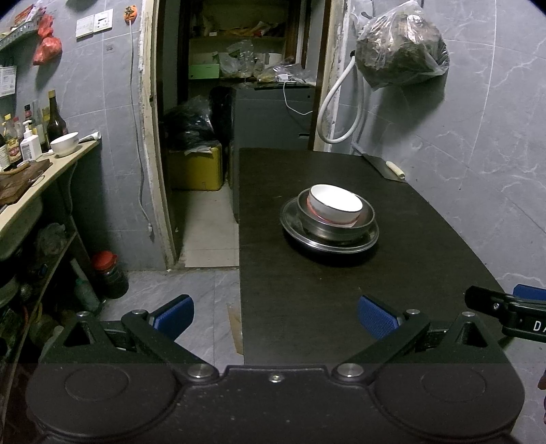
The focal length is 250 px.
Question: Need the camera-distance difference: point column 125, row 273 minus point column 281, row 186.
(a) 142.4 cm (b) 68.9 cm
Answer: b

Question: Need the camera-distance difference: point column 205, row 255 minus point column 93, row 134.
(a) 34.5 cm (b) 63.7 cm (c) 18.7 cm (d) 10.1 cm
Answer: b

Question: Need the camera-distance difference: point column 167, row 215 minus point column 476, row 168.
(a) 74.2 cm (b) 43.6 cm
Answer: a

Question: From the camera, how far is point column 278, row 236?
(a) 20.0 cm (b) 41.5 cm (c) 86.1 cm
Answer: b

Question: what's the real distance point column 93, row 134 to point column 278, row 236
(a) 51.3 cm (b) 93.8 cm (c) 28.1 cm
Answer: b

Question: Work out how far point column 476, row 168 is from point column 167, row 215.
(a) 121.6 cm (b) 253.9 cm
Answer: a

